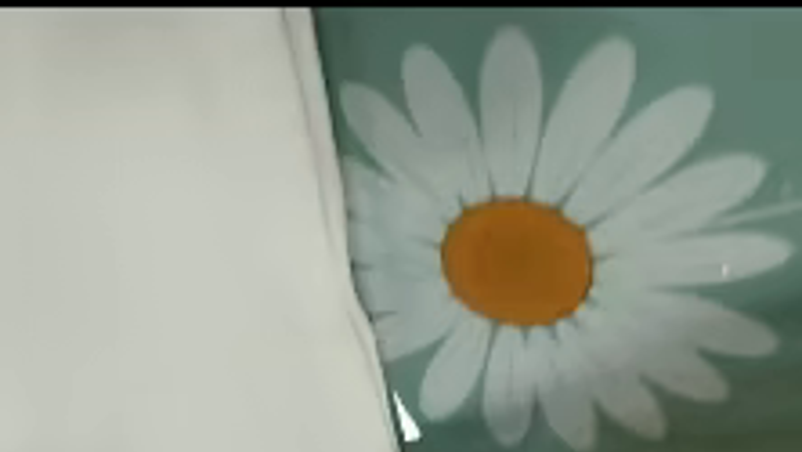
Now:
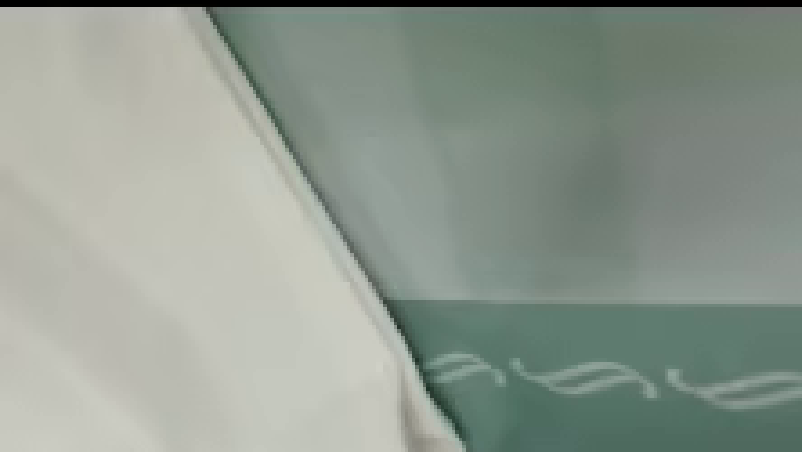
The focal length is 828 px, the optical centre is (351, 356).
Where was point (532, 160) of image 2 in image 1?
out of view
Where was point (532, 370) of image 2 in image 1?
out of view
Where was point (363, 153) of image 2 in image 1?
out of view
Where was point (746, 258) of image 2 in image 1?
out of view
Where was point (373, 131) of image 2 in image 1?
out of view
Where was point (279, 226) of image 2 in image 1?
out of view
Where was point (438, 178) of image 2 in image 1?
out of view
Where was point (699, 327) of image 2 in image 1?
out of view
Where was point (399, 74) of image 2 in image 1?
out of view
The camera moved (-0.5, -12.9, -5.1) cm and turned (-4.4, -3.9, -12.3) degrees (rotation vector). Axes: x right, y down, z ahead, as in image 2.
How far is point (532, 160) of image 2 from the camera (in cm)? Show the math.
Match in image 1: out of view, so can't triangulate
Depth by eye ~ 16.5 cm
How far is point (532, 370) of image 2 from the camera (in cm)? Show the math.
Match in image 1: out of view, so can't triangulate
Depth by eye ~ 19.5 cm
